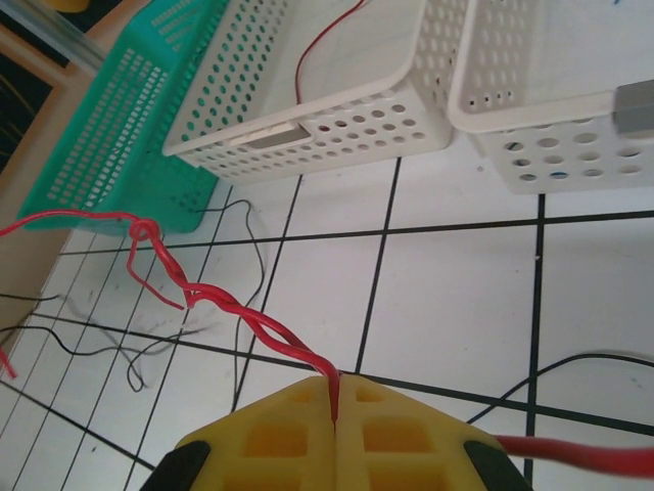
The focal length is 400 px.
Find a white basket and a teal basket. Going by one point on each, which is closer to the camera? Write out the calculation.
White basket: at (544, 65), depth ≈ 26.2 cm
Teal basket: at (107, 166), depth ≈ 55.5 cm
Compare the depths: 26.2 < 55.5
Closer: white basket
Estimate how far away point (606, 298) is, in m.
0.19
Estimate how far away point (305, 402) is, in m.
0.08
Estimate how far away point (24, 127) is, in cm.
69.3
